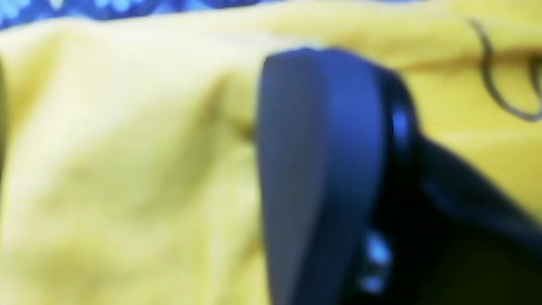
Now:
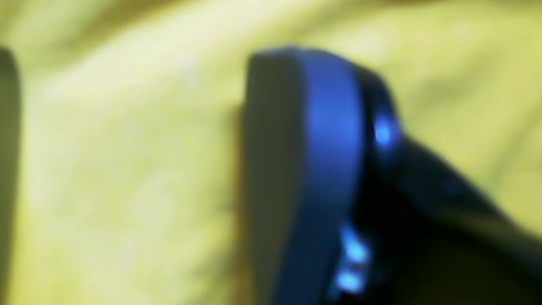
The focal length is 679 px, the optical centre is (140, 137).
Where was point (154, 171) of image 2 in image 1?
out of view
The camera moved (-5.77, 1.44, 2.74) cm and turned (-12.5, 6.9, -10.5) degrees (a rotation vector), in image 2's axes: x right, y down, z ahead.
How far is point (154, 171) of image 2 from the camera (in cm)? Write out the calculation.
In image 1: out of view, so can't triangulate
Depth by eye ≈ 12.6 cm
